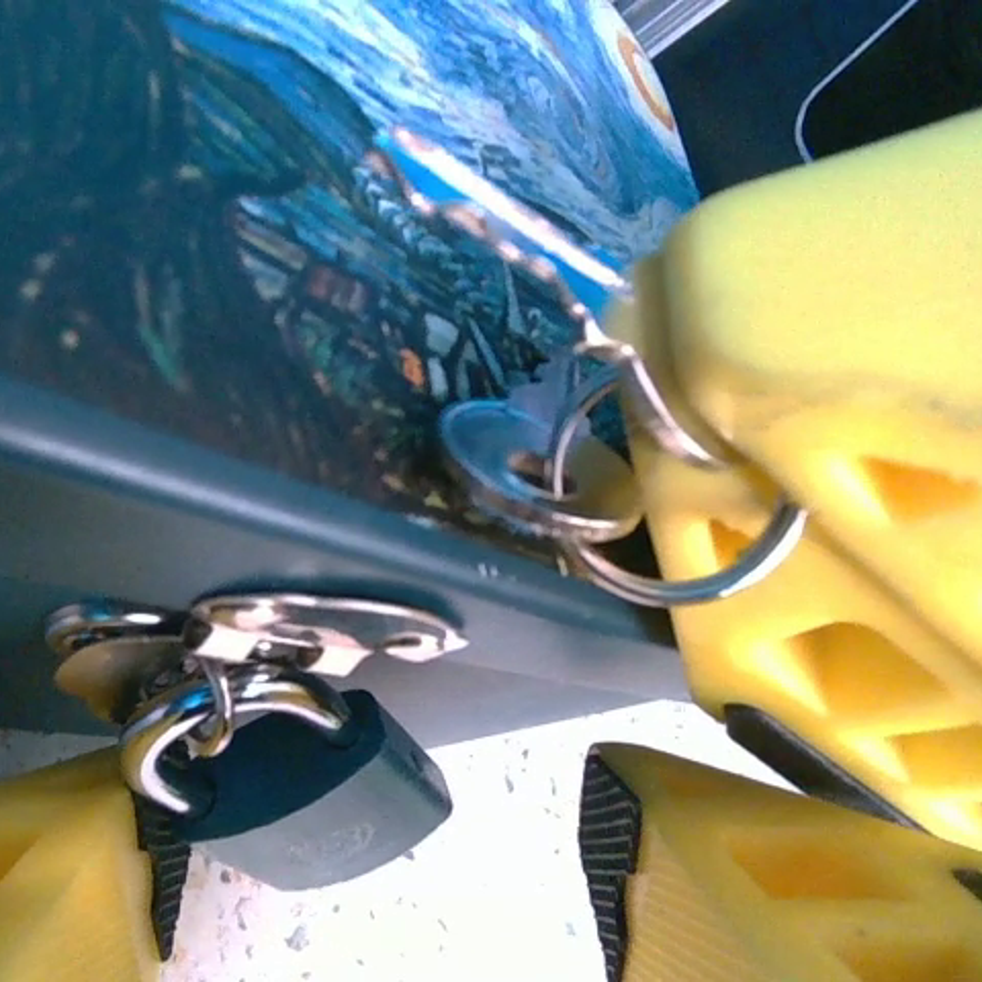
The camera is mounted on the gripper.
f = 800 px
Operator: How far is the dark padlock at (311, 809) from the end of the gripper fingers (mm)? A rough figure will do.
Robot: 20 mm
